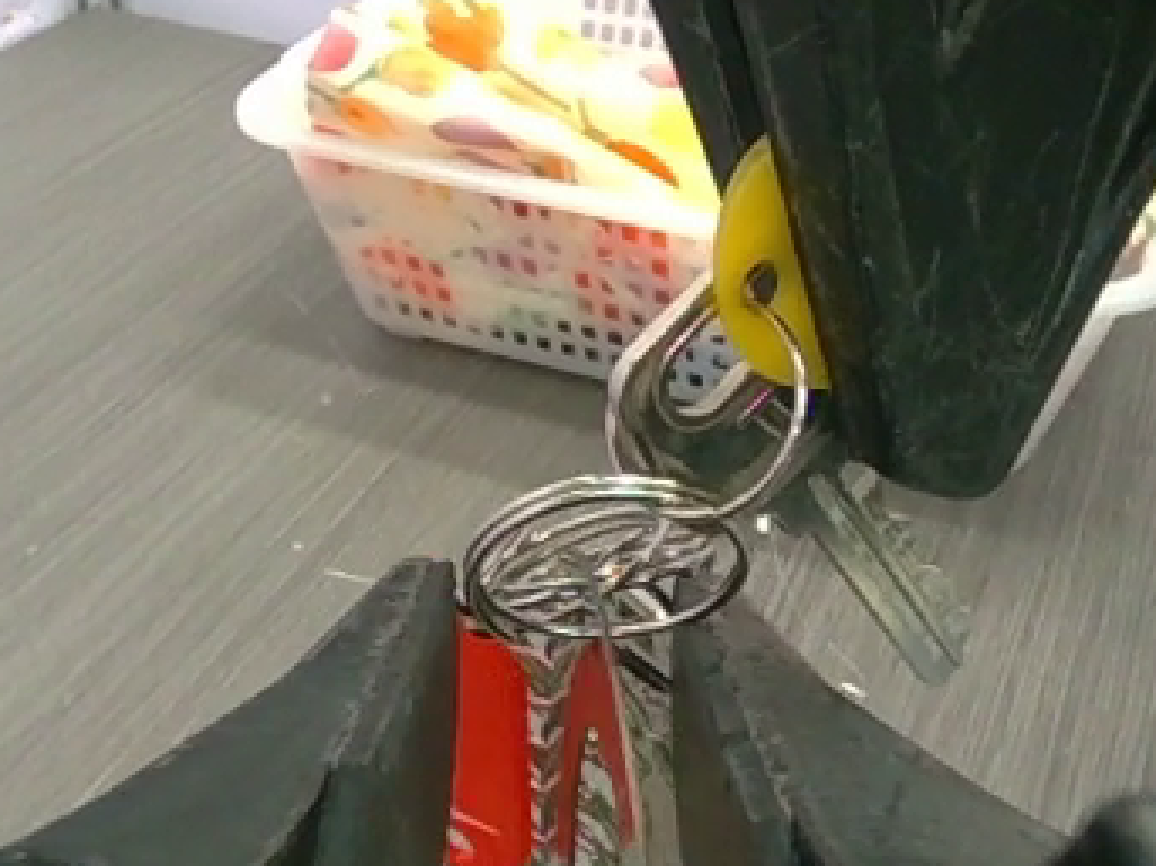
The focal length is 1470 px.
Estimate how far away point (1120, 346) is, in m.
0.615
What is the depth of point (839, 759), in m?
0.092
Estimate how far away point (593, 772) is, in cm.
14.2
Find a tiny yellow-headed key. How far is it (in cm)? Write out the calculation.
Position in the image: (762, 255)
Opposite edges: (730, 182), (780, 382)
Apparent span = sqrt((780 - 730)^2 + (382 - 182)^2) = 206 px
Actual span: about 1.6 cm
Depth = focal length * actual span / apparent span = 1470 * 1.6 / 206 = 11.4 cm
